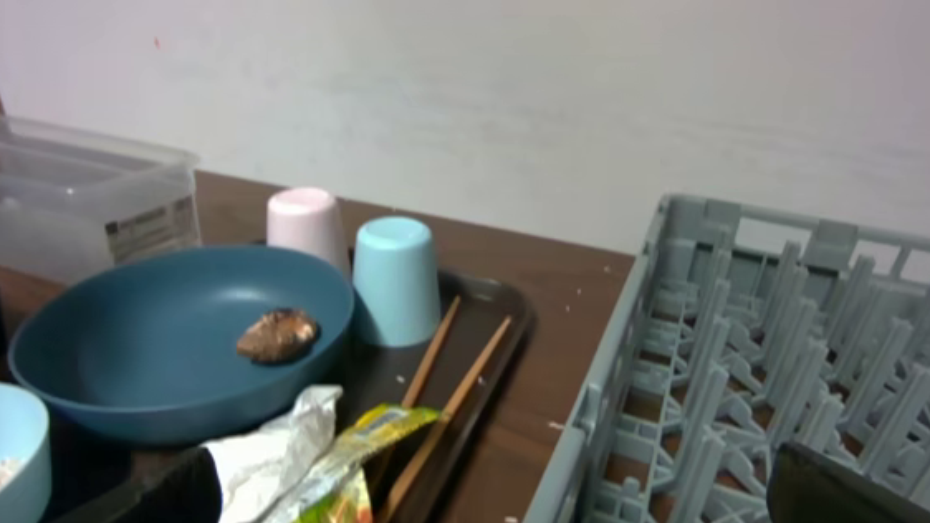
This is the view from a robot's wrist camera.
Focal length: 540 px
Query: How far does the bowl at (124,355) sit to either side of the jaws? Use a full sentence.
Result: The lateral move that lines the hand up with the bowl at (124,355) is 264 mm to the left.
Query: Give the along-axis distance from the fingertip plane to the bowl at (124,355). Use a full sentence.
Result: The fingertips would draw even with the bowl at (124,355) after a forward move of 251 mm.
